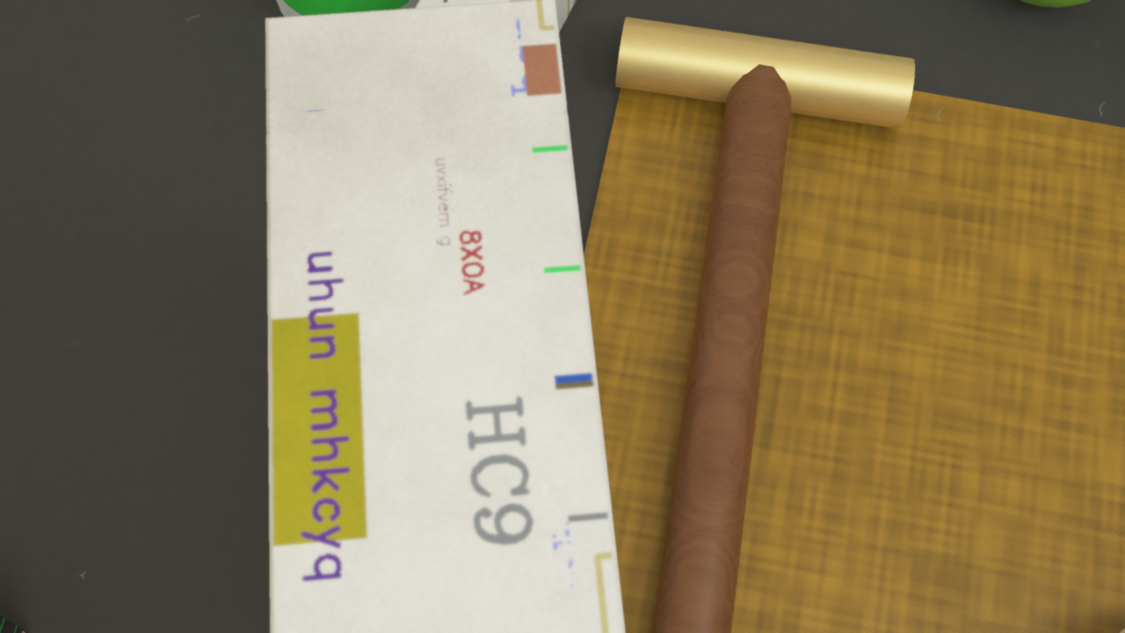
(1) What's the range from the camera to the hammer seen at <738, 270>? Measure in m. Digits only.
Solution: 0.487
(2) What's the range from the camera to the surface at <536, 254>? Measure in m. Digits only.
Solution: 0.271
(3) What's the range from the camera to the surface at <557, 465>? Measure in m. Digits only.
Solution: 0.254
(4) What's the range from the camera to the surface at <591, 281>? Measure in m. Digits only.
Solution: 0.512
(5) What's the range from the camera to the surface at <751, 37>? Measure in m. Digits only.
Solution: 0.528
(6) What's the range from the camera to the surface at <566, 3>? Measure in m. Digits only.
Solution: 0.552
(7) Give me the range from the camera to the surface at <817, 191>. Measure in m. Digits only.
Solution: 0.529
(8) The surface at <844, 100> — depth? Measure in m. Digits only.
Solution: 0.523
